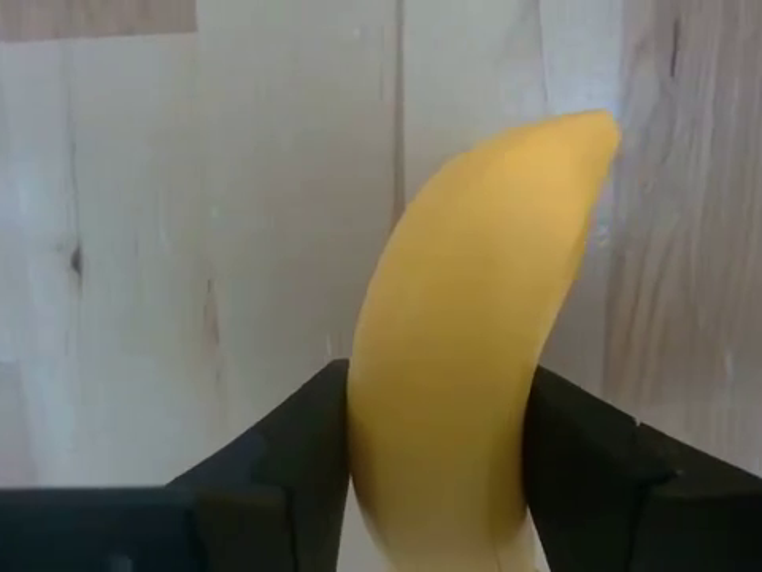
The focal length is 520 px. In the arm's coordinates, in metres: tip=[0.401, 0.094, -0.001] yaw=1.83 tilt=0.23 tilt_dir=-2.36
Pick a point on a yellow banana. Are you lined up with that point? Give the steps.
Yellow banana: pixel (475, 275)
Where the gripper would land: (429, 376)
Gap right in the picture: about 0.007 m
Gap up in the picture: about 0.025 m
Picture right, in the arm's axes = (cos(yaw), sin(yaw)) = (cos(1.83), sin(1.83)) = (-0.256, 0.967)
Picture up, in the arm's axes = (-sin(yaw), cos(yaw)) = (-0.967, -0.256)
Move = gap right * picture right + gap up * picture up = 0.007 * (-0.256, 0.967) + 0.025 * (-0.967, -0.256) = (-0.026, 0.000) m
New position = tip + move = (0.401, 0.094) + (-0.026, 0.000) = (0.375, 0.094) m
Distance to move = sqrt((-0.026)^2 + 0.000^2) = 0.026 m
Lined up (within 0.02 m)? 0.026 >= 0.02, so no
